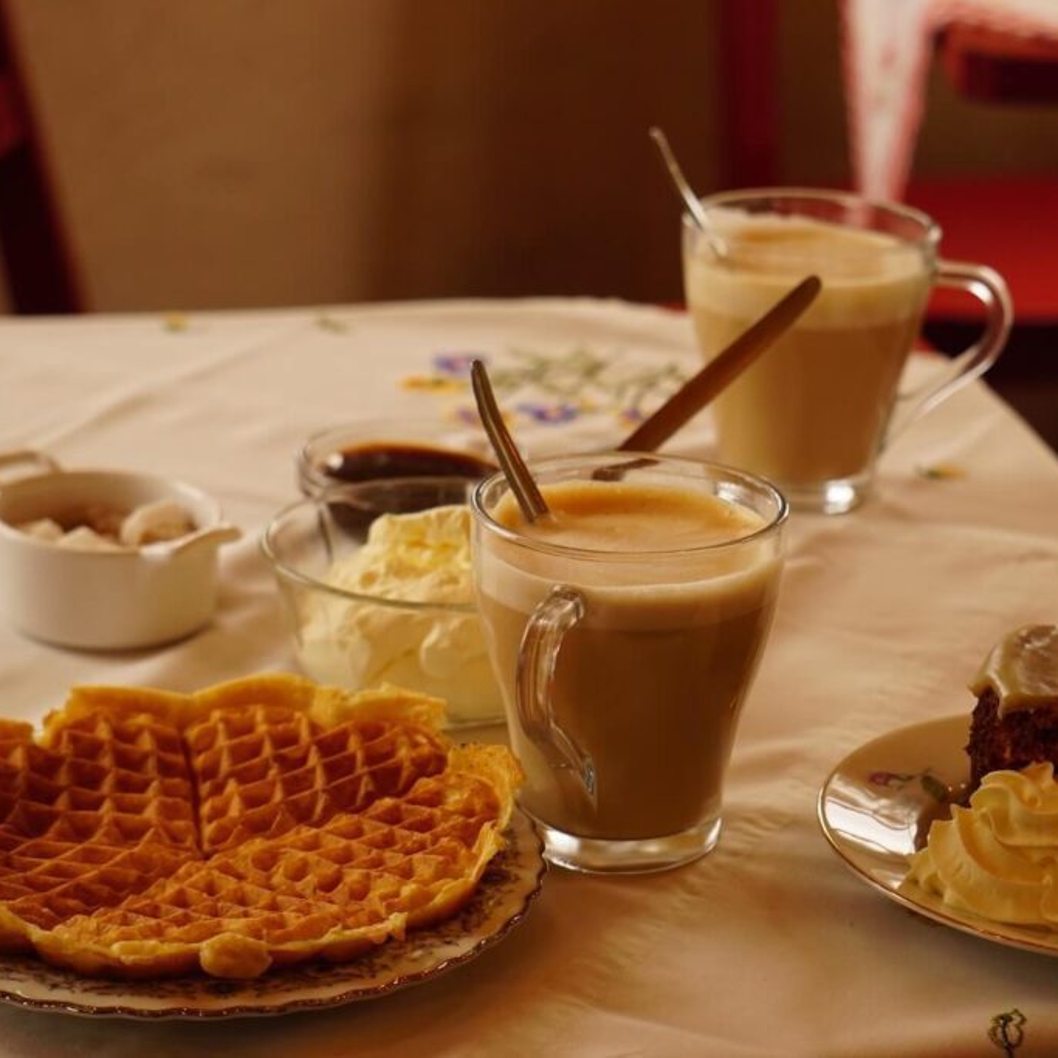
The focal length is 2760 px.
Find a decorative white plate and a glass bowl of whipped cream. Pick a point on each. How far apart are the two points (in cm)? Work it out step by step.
Decorative white plate: pixel (919, 796), depth ≈ 82.3 cm
Glass bowl of whipped cream: pixel (386, 590), depth ≈ 88.9 cm
Gap in the image plane ≈ 17.7 cm
Depth gap = 88.9 - 82.3 = 6.6 cm
Total distance = sqrt(gap in the image plane^2 + depth gap^2) = sqrt(17.7^2 + 6.6^2) = 18.9 cm
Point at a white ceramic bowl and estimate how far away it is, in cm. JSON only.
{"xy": [93, 575], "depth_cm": 92.1}
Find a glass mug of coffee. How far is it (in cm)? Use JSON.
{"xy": [626, 646], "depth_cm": 77.5}
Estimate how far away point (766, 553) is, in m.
0.797
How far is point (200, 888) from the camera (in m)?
0.746
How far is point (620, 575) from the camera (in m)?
0.776
